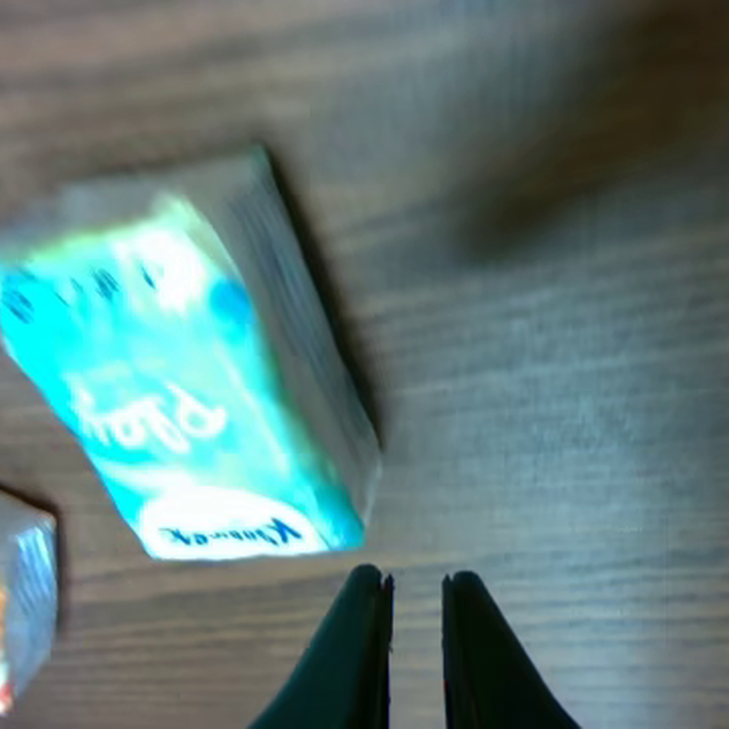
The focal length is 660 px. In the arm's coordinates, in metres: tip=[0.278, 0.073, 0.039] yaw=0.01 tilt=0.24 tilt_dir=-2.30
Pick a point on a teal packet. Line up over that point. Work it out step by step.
Teal packet: pixel (144, 282)
Spot straight below the gripper: (473, 399)
Error right in the image ~ -0.046 m
Error up in the image ~ 0.038 m
Image right, in the arm's axes = (cos(yaw), sin(yaw)) = (cos(0.01), sin(0.01)) = (1.000, 0.010)
Image up, in the arm's axes = (-sin(yaw), cos(yaw)) = (-0.010, 1.000)
Move = error right * image right + error up * image up = -0.046 * (1.000, 0.010) + 0.038 * (-0.010, 1.000) = (-0.046, 0.038) m
Goal = tip + move = (0.278, 0.073) + (-0.046, 0.038) = (0.232, 0.111) m
Length of the move = sqrt((-0.046)**2 + 0.038**2) = 0.060 m
Lined up before moving (within 0.02 m)? 0.060 >= 0.02, so no
